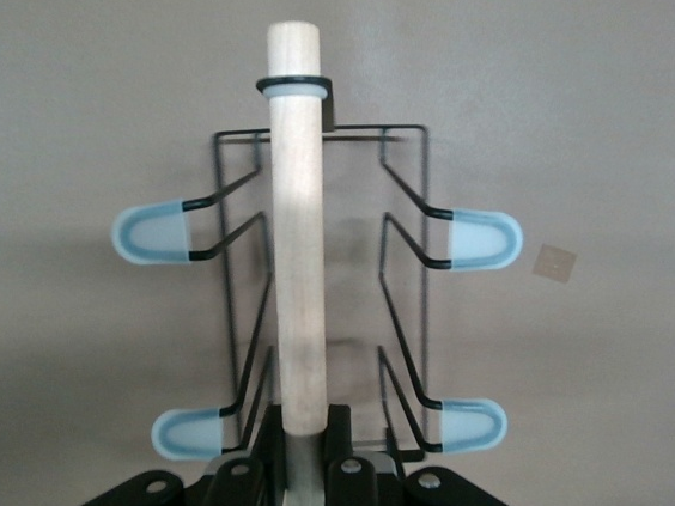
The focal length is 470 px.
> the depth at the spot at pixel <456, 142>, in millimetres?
It's about 324 mm away.
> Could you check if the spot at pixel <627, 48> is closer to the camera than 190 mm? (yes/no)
no
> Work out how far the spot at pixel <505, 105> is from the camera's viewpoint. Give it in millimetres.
Around 323 mm.
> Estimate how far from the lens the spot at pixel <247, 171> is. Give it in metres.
I'd estimate 0.316 m.
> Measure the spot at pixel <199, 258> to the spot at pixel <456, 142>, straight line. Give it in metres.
About 0.190 m.
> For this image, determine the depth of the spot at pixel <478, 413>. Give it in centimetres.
15.9 cm or so.
